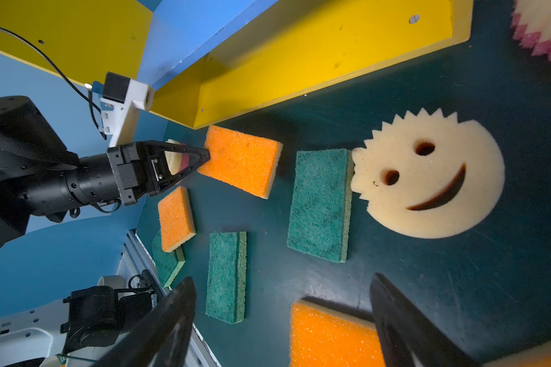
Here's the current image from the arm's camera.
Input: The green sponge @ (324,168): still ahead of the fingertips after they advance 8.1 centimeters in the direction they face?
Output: Yes
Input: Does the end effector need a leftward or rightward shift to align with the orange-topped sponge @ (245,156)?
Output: Left
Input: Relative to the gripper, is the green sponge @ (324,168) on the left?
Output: No
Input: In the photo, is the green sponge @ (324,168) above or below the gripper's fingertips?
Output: Above
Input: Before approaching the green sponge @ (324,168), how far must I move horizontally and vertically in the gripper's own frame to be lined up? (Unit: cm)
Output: Right by 5.6 centimeters, then down by 2.3 centimeters
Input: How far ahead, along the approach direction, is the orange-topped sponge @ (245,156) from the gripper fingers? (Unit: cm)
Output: Approx. 17.8 centimeters
